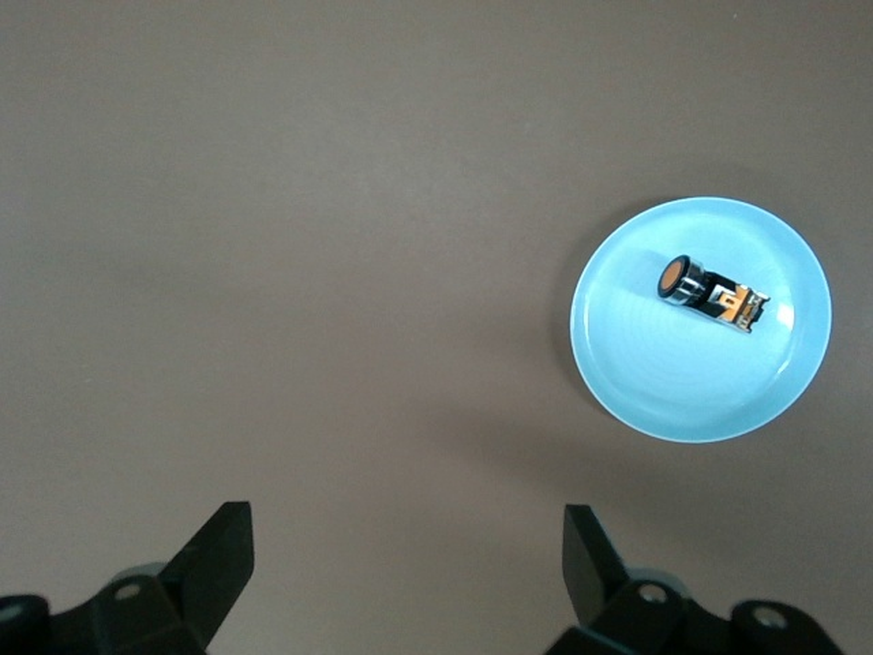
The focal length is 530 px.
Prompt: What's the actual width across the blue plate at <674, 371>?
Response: 19 centimetres

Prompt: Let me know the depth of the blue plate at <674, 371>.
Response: 42 centimetres

